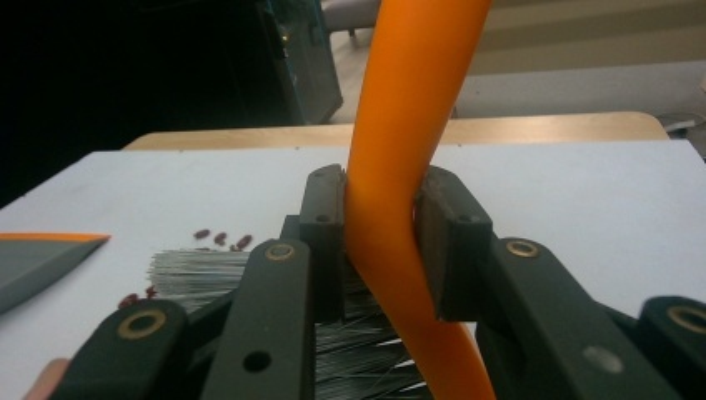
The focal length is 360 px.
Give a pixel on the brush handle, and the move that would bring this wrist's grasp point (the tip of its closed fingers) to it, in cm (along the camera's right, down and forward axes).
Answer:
[403, 167], offset (0.3, -1.4, -2.6)

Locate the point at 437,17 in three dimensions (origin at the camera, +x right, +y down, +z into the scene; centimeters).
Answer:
(1.8, -3.8, 7.6)

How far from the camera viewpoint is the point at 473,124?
46.6 centimetres

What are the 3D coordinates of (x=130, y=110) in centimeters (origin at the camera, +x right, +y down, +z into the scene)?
(-84.8, -34.0, 137.5)

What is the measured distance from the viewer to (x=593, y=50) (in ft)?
3.98

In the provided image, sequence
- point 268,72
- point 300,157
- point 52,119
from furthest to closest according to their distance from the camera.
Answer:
point 268,72
point 52,119
point 300,157

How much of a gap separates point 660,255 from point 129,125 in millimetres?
1589

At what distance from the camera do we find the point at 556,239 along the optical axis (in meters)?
0.27

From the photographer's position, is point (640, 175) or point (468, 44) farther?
point (640, 175)

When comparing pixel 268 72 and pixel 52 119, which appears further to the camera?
pixel 268 72

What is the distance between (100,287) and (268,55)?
134.1 centimetres

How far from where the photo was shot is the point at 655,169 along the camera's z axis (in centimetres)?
30.4

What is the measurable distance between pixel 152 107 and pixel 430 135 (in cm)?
161.6

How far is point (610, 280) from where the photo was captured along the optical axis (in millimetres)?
229

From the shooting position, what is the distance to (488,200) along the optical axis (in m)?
0.32

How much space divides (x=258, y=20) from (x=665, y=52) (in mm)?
1399

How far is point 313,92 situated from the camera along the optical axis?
1845mm

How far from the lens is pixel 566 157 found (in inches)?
13.45
